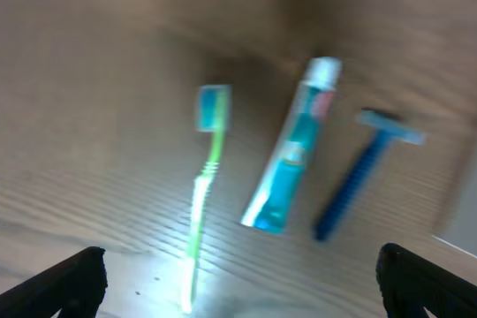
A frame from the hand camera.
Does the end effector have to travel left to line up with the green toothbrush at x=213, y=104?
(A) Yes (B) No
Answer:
(A)
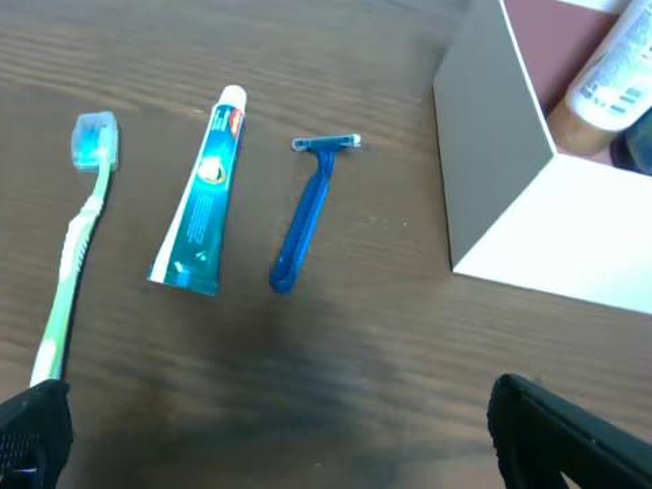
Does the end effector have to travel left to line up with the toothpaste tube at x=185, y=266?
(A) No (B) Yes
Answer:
(B)
